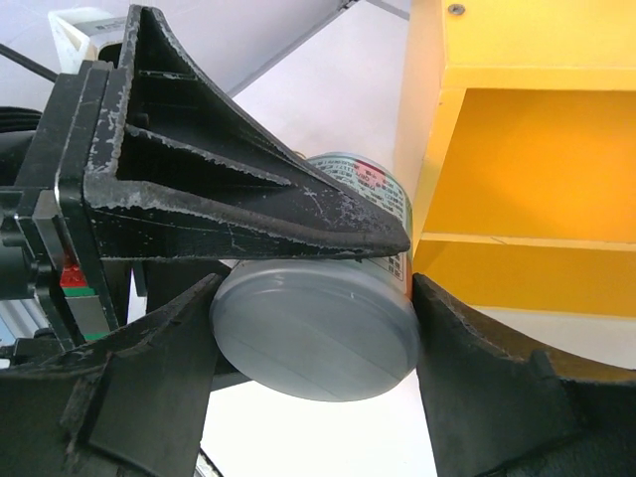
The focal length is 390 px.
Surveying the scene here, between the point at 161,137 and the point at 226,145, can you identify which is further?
the point at 226,145

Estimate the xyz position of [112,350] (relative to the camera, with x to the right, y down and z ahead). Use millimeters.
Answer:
(-43, 23, 80)

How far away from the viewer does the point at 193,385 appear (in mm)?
109

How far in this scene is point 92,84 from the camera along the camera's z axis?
10.5cm

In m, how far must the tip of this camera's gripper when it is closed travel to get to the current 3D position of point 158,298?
0.070

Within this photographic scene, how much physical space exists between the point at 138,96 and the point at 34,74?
0.490 metres

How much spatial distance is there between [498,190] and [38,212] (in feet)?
1.037

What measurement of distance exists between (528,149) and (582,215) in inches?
2.82

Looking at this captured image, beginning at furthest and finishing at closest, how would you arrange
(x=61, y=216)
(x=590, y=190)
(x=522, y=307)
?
(x=522, y=307) > (x=590, y=190) > (x=61, y=216)

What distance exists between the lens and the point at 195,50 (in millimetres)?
619

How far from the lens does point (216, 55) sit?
25.67 inches

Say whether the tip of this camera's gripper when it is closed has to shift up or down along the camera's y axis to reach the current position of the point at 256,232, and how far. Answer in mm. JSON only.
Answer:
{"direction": "up", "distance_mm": 18}

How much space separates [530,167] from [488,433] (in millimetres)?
302

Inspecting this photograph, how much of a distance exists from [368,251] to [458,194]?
0.238 metres

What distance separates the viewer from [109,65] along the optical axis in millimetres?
118

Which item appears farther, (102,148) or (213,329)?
(213,329)

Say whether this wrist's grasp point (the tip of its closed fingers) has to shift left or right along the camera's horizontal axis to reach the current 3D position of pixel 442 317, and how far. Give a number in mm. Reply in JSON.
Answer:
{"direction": "right", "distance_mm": 36}

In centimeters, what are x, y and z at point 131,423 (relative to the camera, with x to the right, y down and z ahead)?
(-3.6, 3.5, 7.4)

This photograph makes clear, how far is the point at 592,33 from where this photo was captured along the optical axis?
6.81 inches

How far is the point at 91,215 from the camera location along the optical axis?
79 mm

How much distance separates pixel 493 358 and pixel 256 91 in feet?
2.171

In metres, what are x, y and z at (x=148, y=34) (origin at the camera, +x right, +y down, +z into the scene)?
(-0.058, -0.068, 0.129)

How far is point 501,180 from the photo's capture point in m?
0.324

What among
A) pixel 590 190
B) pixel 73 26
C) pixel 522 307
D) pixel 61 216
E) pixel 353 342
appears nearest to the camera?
pixel 61 216

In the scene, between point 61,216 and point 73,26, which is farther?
point 73,26

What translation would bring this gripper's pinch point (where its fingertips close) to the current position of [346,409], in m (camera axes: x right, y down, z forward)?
(0.030, 0.174, 0.281)

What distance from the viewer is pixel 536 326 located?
0.450 metres
